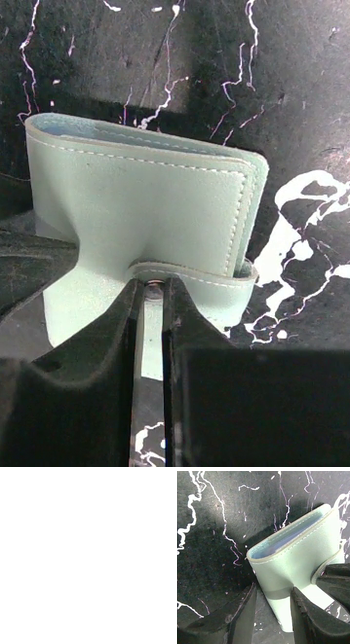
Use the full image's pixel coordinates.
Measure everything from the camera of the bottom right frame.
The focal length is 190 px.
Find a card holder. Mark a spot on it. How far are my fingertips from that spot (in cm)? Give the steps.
Where the fingertips would meet: pixel (271, 588), depth ≈ 14.9 cm
Card holder: pixel (298, 553), depth ≈ 13.1 cm
Forward = object depth - fingertip depth = 13.1 - 14.9 = -1.8 cm
Right of the fingertips ≈ 1.9 cm
Down from the fingertips ≈ -2.6 cm
Distance = √(forward² + right² + down²) = √((-1.8)² + 1.9² + (-2.6)²) = 3.7 cm
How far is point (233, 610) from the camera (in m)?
0.093
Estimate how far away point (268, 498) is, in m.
0.120
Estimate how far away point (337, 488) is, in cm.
14.8
